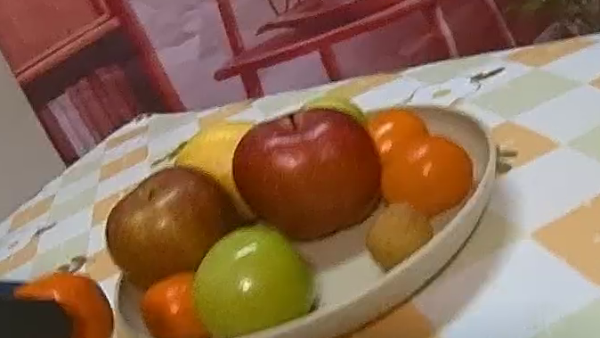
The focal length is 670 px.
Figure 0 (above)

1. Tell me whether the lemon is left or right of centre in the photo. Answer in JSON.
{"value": "left"}
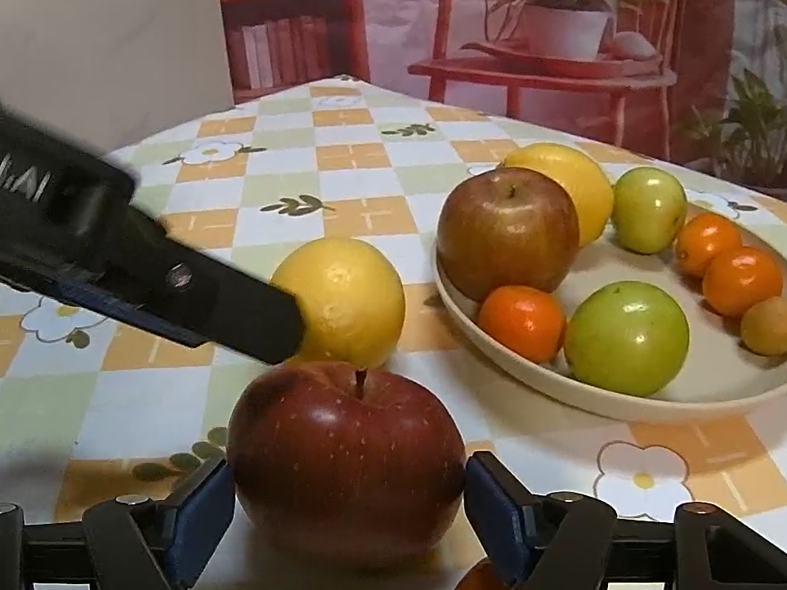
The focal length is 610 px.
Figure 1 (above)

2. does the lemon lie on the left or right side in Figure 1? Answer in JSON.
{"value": "right"}
